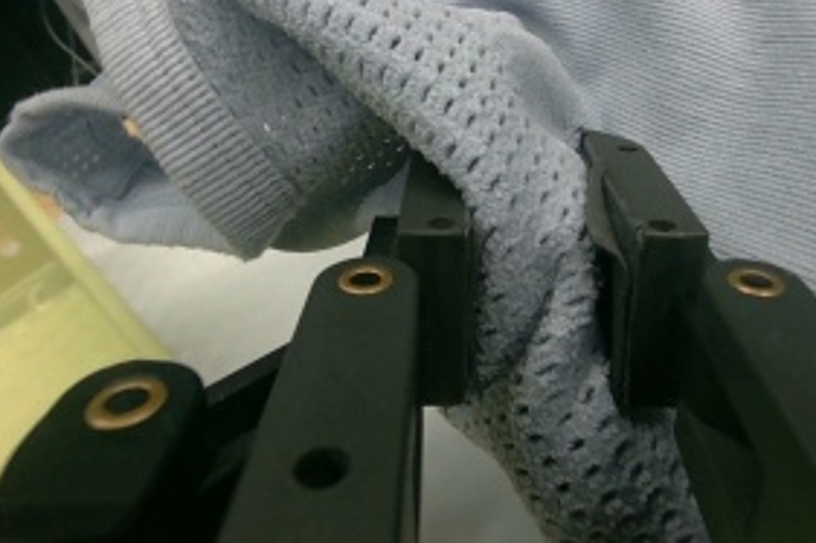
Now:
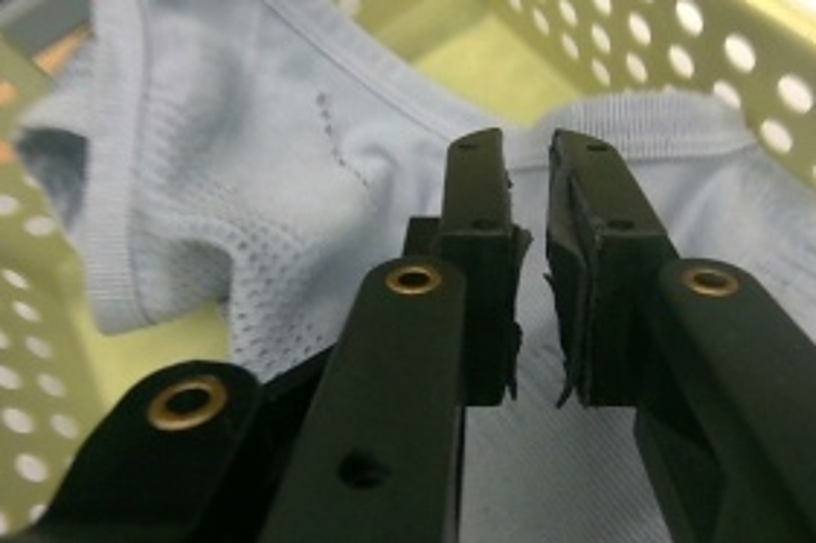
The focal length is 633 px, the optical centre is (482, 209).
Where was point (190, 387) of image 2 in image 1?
on the gripper
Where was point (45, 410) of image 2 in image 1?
out of view
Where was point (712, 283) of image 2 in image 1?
on the gripper
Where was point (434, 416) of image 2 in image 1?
on the gripper
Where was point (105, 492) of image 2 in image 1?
on the gripper
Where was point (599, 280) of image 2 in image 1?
on the gripper
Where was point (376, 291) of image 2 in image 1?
on the gripper
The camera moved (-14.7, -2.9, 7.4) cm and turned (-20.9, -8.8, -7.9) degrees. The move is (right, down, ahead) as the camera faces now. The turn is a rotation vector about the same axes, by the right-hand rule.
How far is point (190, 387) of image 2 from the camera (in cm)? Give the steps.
In image 1: it moves with the camera, so can't triangulate
Depth ~ 6.4 cm
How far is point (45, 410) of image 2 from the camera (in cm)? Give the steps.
In image 1: out of view, so can't triangulate
Depth ~ 18.2 cm
